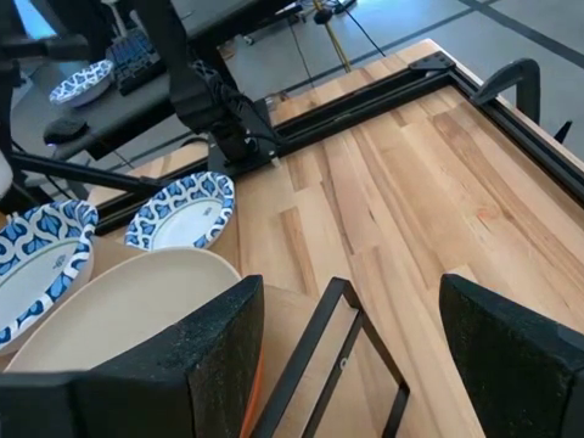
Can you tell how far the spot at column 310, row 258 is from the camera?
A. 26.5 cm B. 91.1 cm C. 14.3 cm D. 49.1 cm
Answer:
D.
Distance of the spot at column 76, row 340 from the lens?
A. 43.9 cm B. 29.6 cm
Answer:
B.
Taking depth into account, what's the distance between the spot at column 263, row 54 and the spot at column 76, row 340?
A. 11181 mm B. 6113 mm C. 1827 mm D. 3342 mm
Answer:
D.
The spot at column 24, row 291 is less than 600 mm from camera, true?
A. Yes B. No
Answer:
A.
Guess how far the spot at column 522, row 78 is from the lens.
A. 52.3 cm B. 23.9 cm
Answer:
A.
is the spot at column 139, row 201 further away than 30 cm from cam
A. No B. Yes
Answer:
B.
